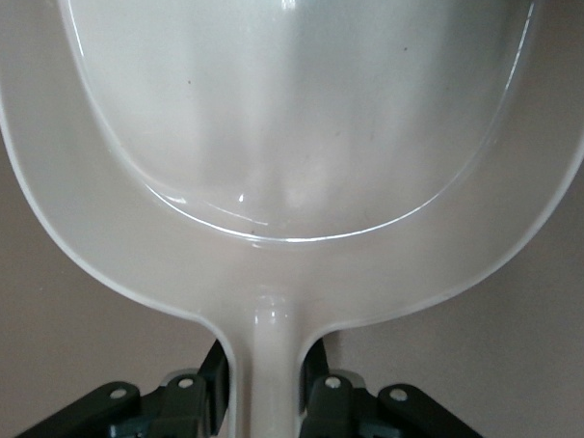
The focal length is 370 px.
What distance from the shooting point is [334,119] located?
182 millimetres

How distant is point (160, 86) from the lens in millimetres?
184

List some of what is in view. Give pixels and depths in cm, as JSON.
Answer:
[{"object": "dustpan", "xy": [290, 136], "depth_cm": 18.7}]

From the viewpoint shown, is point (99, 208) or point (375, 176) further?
point (375, 176)

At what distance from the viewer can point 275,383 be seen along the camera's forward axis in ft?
0.44

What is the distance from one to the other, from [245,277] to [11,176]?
152 mm

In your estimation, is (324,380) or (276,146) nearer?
(324,380)

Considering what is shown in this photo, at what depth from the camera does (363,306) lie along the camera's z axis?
6.02 inches

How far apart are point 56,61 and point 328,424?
0.616 ft

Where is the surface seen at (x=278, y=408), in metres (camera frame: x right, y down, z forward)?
(-0.005, 0.067, 0.131)

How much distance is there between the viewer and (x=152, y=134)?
0.624 feet

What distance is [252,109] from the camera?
185mm

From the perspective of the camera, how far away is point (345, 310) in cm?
15.3

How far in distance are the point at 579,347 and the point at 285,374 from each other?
0.520 ft

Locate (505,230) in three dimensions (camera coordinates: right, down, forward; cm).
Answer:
(8.8, 0.5, 15.3)

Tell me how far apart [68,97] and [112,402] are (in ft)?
0.46

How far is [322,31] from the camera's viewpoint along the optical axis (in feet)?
0.56

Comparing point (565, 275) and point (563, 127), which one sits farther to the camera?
point (565, 275)
